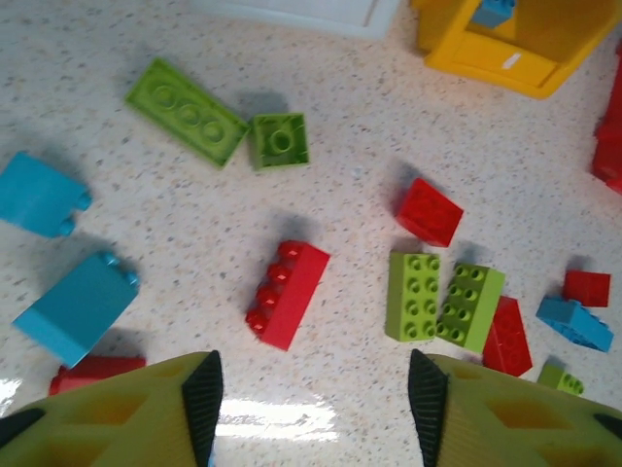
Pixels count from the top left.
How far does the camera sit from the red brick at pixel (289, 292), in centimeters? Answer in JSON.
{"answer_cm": 22.3}
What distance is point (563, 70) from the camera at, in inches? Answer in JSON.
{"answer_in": 10.8}
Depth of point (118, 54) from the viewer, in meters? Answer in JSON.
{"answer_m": 0.211}
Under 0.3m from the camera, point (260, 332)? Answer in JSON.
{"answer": true}
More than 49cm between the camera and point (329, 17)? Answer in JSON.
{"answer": false}
